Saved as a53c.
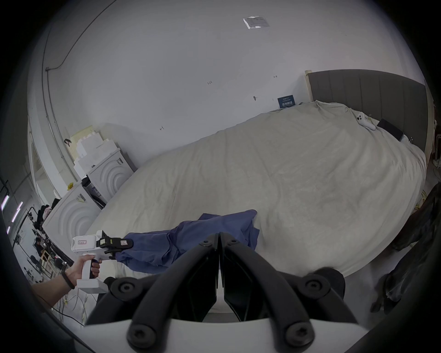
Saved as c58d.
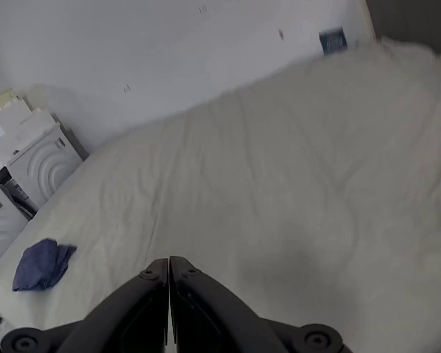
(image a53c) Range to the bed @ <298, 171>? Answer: Looks like 36.2 cm.
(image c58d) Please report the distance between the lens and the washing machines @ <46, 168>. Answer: Maybe 97.6 cm.
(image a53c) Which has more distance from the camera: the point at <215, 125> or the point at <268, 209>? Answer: Probably the point at <215, 125>.
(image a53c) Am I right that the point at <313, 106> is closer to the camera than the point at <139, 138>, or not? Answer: Yes.
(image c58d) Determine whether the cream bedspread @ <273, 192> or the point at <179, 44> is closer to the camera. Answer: The cream bedspread @ <273, 192> is the nearer one.
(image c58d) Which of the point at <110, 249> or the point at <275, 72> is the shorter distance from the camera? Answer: The closer one is the point at <110, 249>.
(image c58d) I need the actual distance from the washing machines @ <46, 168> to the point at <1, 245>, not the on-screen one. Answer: Estimated: 59.0 cm.
